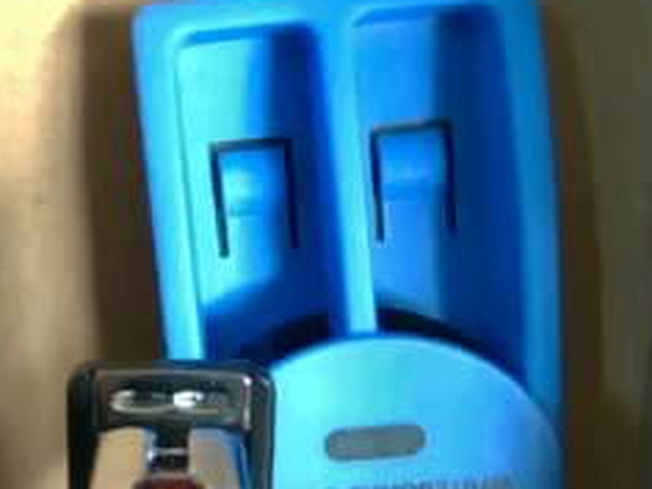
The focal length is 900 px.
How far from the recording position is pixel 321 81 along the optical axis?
4.51 inches

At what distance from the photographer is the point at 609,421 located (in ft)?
0.50

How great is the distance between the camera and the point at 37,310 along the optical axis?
13.6 centimetres

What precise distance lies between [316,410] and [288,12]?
4.9 centimetres

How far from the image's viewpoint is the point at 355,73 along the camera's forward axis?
116 millimetres

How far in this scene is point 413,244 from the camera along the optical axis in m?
0.12

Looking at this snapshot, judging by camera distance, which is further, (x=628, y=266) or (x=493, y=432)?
(x=628, y=266)

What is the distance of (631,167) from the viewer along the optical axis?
5.84 inches

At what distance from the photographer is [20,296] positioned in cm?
13.5

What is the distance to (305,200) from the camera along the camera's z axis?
0.12 m

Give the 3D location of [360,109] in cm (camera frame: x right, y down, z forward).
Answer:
(0.4, -1.7, 11.7)

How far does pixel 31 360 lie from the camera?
0.448 feet

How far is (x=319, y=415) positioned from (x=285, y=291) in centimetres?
1.7

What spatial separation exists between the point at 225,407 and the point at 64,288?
0.204 ft

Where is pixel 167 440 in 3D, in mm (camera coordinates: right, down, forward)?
(-15, 18, 81)

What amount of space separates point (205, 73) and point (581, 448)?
0.284 ft

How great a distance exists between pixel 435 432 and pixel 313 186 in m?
0.04

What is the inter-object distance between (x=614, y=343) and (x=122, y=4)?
0.304ft

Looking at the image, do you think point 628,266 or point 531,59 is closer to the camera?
point 531,59

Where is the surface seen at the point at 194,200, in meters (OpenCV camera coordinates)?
(-0.017, -0.006, 0.116)
